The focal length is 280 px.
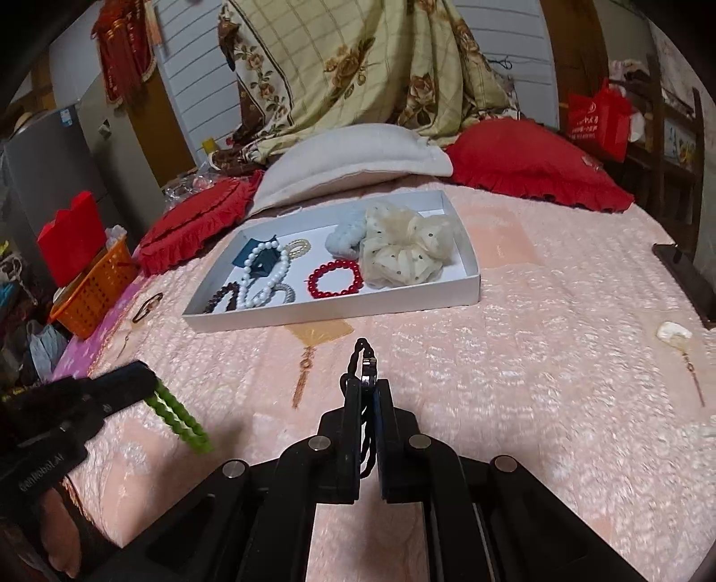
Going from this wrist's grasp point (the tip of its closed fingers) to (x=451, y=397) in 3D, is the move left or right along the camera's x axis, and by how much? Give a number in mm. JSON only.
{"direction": "right", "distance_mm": 65}

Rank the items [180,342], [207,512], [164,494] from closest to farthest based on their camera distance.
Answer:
[207,512], [164,494], [180,342]

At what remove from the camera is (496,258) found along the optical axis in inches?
10.82

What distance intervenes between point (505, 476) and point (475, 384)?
0.134m

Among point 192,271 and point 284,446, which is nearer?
point 284,446

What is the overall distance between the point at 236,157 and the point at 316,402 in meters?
1.060

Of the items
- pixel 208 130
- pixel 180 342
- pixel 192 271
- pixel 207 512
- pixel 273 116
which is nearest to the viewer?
pixel 207 512

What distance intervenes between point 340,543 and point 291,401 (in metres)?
0.120

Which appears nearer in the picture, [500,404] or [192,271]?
[500,404]

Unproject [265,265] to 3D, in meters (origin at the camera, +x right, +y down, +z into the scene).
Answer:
(-0.127, -0.070, 0.350)

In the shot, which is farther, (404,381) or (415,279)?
(415,279)

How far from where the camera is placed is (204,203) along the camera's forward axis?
48.7cm

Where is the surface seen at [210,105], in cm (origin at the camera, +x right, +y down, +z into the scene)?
(-71.0, -101.2, 87.2)

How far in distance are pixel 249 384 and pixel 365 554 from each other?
177 mm

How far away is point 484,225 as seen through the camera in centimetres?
32.4

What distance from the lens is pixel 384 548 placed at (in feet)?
0.405

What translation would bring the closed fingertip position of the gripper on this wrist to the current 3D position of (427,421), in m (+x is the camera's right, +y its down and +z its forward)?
(0.045, 0.035, 0.049)

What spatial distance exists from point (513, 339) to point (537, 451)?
0.314ft

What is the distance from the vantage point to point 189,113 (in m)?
0.885

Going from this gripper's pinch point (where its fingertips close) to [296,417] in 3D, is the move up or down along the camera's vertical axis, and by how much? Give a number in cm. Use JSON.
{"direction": "down", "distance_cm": 4.2}

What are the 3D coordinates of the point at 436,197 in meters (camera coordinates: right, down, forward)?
(0.112, -0.177, 0.366)

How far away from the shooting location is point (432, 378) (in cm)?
20.1

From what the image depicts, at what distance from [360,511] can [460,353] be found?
140 millimetres

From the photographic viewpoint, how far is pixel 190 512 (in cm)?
4.6

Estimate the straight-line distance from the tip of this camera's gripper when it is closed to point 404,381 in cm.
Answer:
8.3

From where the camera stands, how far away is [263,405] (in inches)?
8.57

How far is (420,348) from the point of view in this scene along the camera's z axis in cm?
22.3
